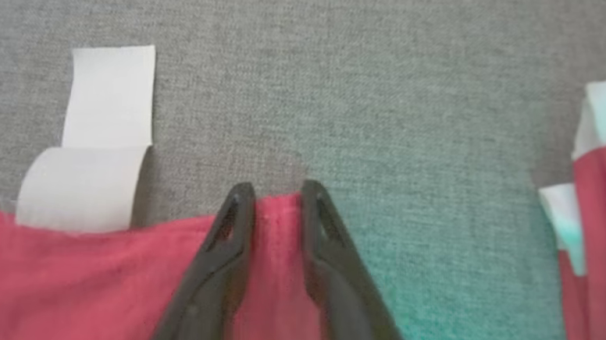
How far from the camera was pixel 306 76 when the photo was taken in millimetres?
115

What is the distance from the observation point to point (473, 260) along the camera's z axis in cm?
10.3

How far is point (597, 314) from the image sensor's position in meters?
0.091

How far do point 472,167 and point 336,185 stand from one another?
3.8 centimetres

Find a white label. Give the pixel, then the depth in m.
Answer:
(99, 147), 0.104 m

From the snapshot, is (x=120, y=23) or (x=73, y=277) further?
(x=120, y=23)

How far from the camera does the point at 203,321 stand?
0.206ft

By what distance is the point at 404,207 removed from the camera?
106mm

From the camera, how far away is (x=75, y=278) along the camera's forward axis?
0.087 m

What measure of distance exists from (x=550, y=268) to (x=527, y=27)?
2.89 inches

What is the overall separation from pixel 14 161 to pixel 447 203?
0.122 metres

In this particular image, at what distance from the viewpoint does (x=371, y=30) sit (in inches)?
4.78

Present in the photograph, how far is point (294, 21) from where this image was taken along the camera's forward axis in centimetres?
12.1

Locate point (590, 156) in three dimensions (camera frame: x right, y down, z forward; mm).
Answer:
(67, -3, 93)

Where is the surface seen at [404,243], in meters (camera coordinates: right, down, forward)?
(0.026, 0.019, 0.103)

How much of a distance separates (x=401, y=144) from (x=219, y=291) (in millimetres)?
66

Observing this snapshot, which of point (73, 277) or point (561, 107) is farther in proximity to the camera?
point (561, 107)
